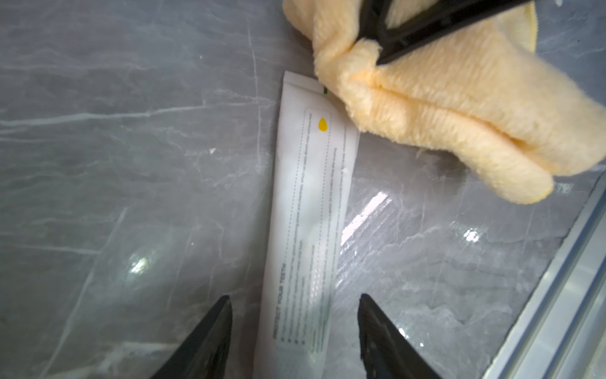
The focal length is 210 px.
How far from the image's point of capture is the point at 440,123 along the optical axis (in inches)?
3.48

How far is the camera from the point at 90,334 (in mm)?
91

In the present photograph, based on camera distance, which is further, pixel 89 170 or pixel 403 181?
pixel 403 181

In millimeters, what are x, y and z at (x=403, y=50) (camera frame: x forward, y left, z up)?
(83, -42, 50)

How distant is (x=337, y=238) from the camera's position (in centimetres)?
10.2

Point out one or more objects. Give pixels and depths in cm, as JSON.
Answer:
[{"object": "white plastic toothpaste tube", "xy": [311, 213], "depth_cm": 10.1}, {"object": "fluffy yellow cloth", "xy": [442, 108], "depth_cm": 8.7}, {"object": "grey marble worktop", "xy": [131, 164], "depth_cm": 10.0}]

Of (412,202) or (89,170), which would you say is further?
(412,202)

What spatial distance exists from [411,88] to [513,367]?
18.0cm

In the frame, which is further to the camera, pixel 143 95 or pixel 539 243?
pixel 539 243

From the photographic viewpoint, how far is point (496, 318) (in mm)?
136

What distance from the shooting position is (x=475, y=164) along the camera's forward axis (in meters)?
0.097

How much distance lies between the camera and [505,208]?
0.476ft

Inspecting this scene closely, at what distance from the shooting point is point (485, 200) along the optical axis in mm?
142

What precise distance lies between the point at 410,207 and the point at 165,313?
14.1cm

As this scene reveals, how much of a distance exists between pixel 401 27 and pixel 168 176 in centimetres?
11.7

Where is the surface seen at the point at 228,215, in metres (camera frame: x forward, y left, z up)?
(0.107, 0.035, -0.014)

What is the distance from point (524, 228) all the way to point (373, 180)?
11.9 cm

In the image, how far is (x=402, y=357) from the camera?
0.061 meters
